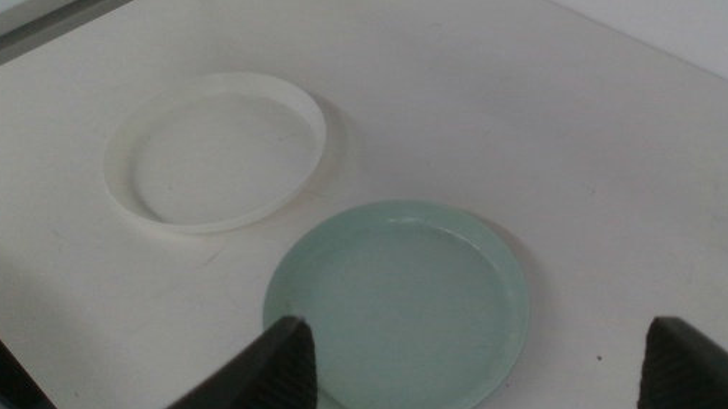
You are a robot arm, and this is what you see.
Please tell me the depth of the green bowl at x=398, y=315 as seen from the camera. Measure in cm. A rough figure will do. 46 cm
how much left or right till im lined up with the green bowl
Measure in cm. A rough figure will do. 4 cm to the left
